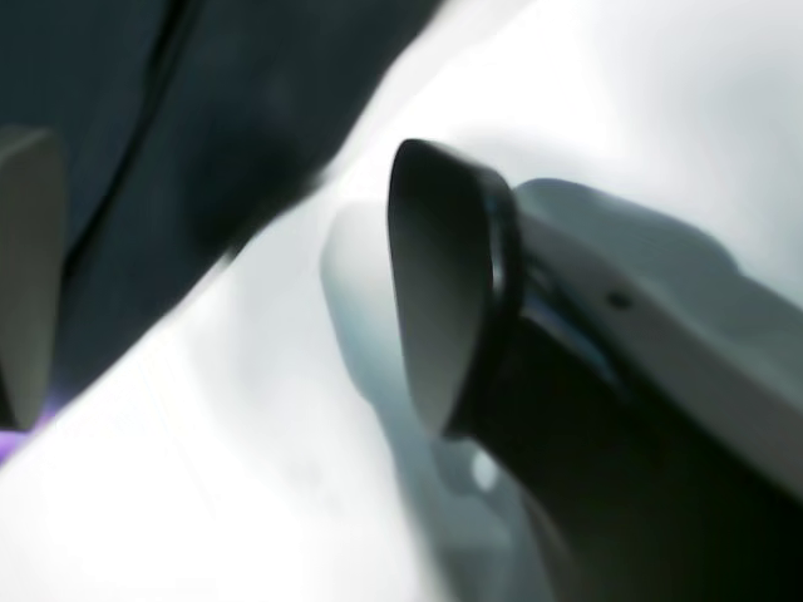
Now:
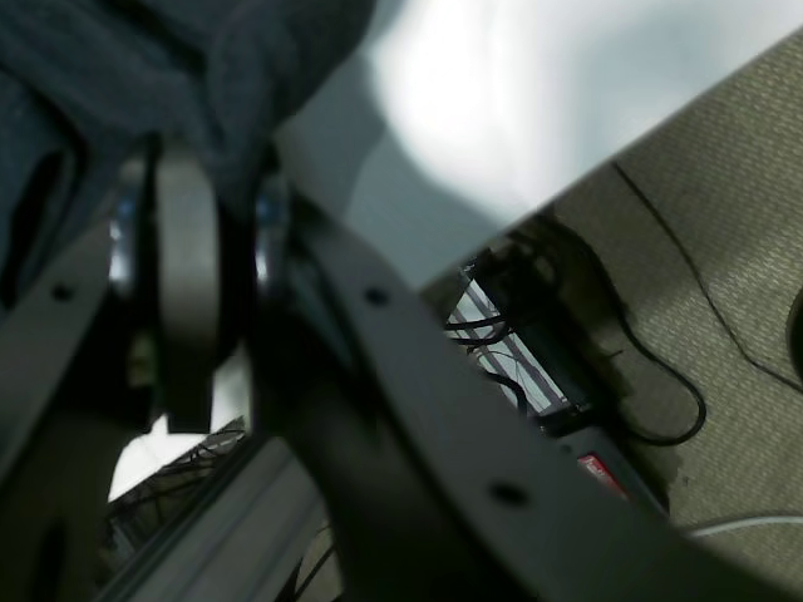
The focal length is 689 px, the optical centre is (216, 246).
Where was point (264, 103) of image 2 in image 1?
moved
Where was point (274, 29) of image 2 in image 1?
moved
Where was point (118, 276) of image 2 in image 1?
on the gripper
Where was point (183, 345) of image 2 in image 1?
on the gripper
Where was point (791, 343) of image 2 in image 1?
out of view
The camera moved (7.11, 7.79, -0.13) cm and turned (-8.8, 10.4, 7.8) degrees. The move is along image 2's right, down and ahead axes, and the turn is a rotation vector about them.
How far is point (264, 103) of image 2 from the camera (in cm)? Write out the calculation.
Same point in image 1: it moved, so can't triangulate
Depth ≈ 10.5 cm
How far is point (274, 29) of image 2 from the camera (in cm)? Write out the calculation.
Same point in image 1: it moved, so can't triangulate
Depth ≈ 10.3 cm
